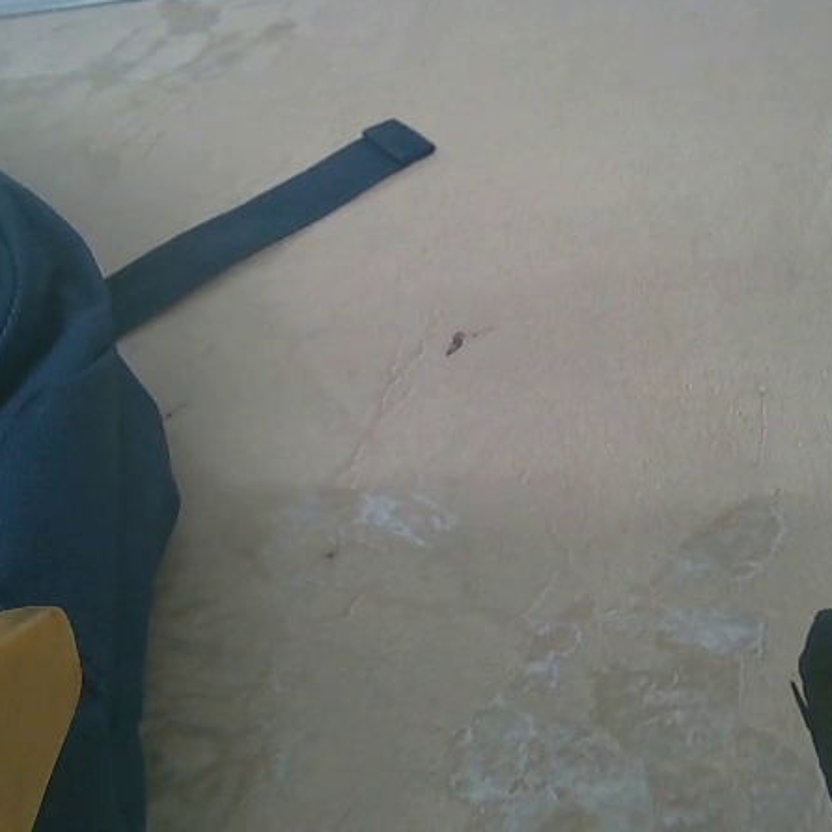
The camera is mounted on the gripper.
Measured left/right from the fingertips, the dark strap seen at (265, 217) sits 6 centimeters left.
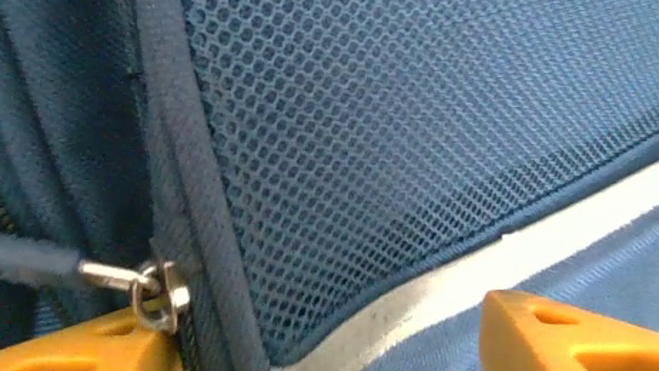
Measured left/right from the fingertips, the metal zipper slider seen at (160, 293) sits 2 centimeters left.
